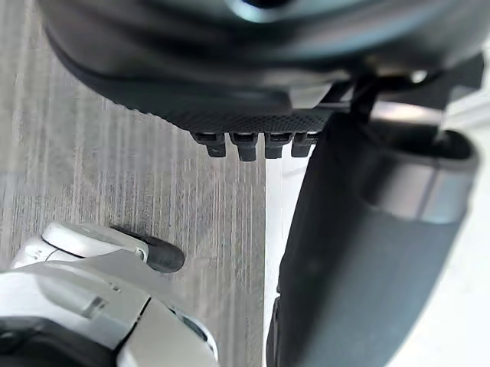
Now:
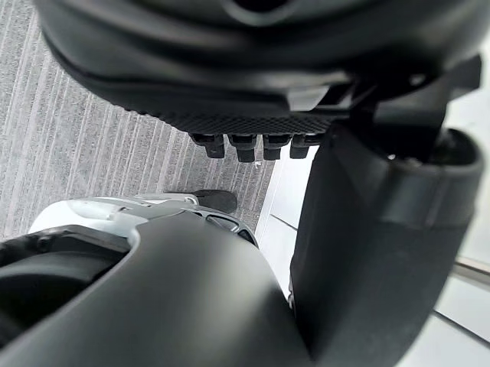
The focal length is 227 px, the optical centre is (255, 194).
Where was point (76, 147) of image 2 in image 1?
[75, 152]
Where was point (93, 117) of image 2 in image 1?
[90, 119]
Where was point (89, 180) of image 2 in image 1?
[98, 183]
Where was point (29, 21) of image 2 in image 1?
out of view
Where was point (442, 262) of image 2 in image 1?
on the gripper
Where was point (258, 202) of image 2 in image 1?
[261, 175]
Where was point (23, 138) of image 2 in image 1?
[7, 151]
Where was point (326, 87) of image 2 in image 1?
on the gripper
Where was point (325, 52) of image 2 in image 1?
on the gripper
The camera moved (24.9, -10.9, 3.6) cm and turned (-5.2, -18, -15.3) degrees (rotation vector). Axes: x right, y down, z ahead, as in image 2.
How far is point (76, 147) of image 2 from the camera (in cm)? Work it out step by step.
In image 1: (75, 152)
Lens distortion: small
Corrected for the turn = (75, 152) rotated by (5.2, 18, 15.3) degrees = (183, 107)
Parallax in x = 183 - 76 = 107 px
Pixels from centre = 183 - 255 = -72 px
Depth = (focal length * move right - pixels from centre * move ahead) / parallax = (227 * 24.9 - (-72) * 3.6) / 107 = (5652.3 - (-259.2)) / 107 = 5911.5 / 107 = 55.2 cm
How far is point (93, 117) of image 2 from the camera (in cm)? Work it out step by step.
In image 1: (90, 119)
Lens distortion: small
Corrected for the turn = (90, 119) rotated by (5.2, 18, 15.3) degrees = (201, 80)
Parallax in x = 201 - 93 = 108 px
Pixels from centre = 201 - 255 = -54 px
Depth = (focal length * move right - pixels from centre * move ahead) / parallax = (227 * 24.9 - (-54) * 3.6) / 108 = (5652.3 - (-194.4)) / 108 = 5846.7 / 108 = 54.1 cm
